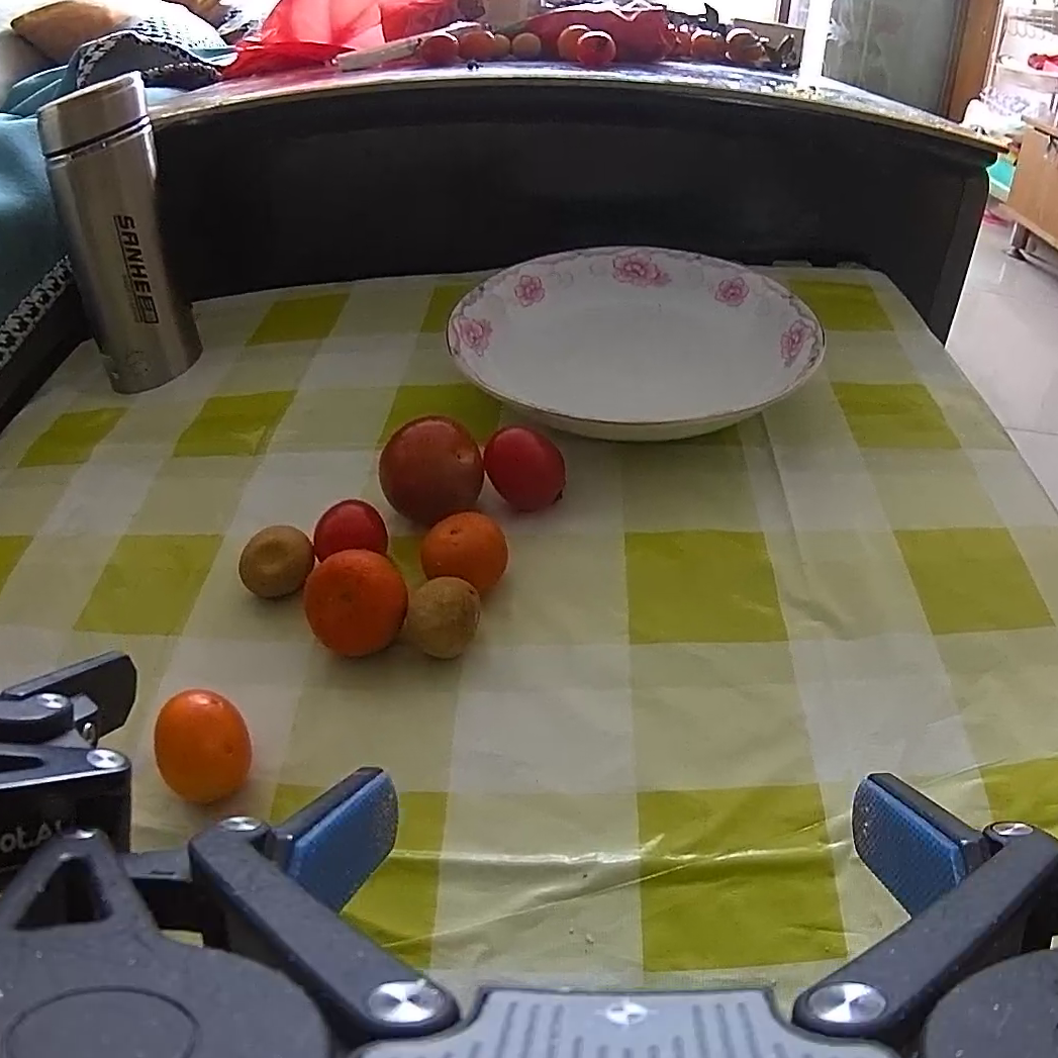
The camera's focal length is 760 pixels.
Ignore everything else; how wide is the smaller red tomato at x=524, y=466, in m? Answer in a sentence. Width-wise, the smaller red tomato at x=524, y=466 comes in at 0.030 m.
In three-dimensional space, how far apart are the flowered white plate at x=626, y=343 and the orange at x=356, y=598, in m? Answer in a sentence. The estimated distance from the orange at x=356, y=598 to the flowered white plate at x=626, y=343 is 0.221 m.
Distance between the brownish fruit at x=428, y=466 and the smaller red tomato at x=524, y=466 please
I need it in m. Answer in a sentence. The brownish fruit at x=428, y=466 and the smaller red tomato at x=524, y=466 sit about 0.038 m from each other.
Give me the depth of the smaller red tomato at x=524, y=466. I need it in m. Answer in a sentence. The camera sees the smaller red tomato at x=524, y=466 at a depth of 0.292 m.
